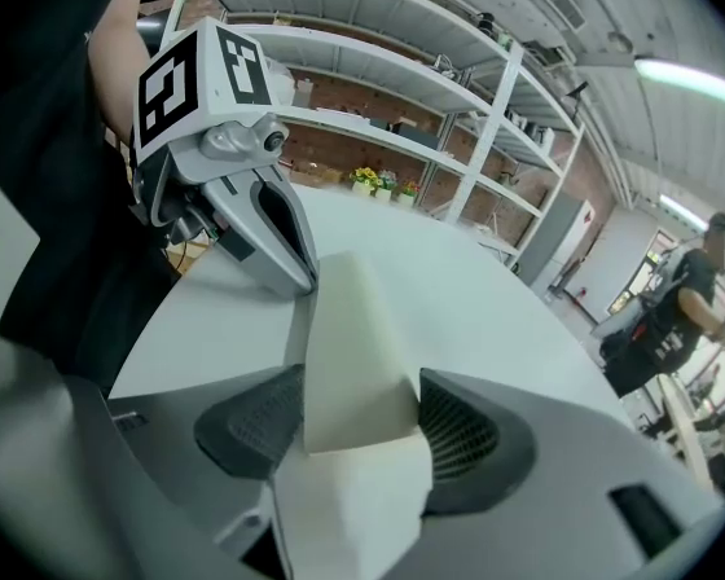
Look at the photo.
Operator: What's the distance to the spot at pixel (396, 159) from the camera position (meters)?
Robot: 1.53 meters.
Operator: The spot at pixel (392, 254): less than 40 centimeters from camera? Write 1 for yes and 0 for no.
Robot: 1
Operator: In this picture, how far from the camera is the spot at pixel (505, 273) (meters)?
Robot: I'd say 0.42 meters.
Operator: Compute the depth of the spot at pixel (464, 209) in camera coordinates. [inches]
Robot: Looks like 77 inches.
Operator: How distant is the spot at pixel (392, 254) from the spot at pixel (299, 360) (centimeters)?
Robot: 23 centimeters
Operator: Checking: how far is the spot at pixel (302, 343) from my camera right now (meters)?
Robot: Roughly 0.14 meters.
